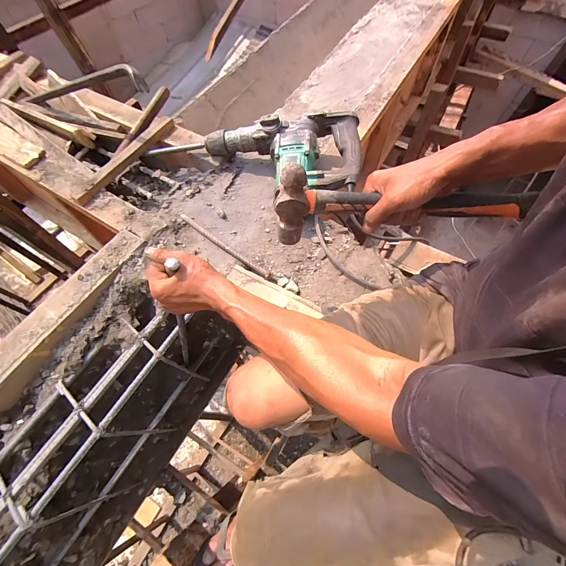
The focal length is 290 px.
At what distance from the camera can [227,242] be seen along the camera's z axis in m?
0.625

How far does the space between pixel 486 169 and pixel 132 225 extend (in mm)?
647

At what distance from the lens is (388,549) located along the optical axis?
0.308 m

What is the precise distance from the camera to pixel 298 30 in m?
1.123

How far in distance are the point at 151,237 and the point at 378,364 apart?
0.551 m

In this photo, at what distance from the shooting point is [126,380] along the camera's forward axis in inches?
25.35

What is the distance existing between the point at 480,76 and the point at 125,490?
2443 millimetres

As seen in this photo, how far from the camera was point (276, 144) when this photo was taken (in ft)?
2.065

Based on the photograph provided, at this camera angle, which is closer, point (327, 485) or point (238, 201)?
point (327, 485)

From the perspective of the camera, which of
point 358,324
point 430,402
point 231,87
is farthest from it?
point 231,87

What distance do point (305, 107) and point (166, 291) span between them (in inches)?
28.18

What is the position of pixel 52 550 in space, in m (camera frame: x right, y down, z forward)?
(-0.447, 0.519, 0.543)

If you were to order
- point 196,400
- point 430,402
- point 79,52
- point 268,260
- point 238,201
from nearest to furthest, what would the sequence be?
point 430,402
point 268,260
point 238,201
point 196,400
point 79,52

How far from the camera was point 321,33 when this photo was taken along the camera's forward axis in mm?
1169

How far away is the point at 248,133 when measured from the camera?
666 mm

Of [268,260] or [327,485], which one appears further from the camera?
[268,260]

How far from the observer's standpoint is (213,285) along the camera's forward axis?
380 mm

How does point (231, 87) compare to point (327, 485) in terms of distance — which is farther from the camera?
point (231, 87)

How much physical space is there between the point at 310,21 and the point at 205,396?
1.429m

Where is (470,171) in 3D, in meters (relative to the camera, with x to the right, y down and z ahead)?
(0.227, -0.135, 0.350)

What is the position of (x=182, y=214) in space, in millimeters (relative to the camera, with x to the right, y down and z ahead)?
(-231, -157, 659)

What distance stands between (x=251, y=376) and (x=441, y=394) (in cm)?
29.2

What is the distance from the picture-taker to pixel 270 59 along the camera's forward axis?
108.5 centimetres
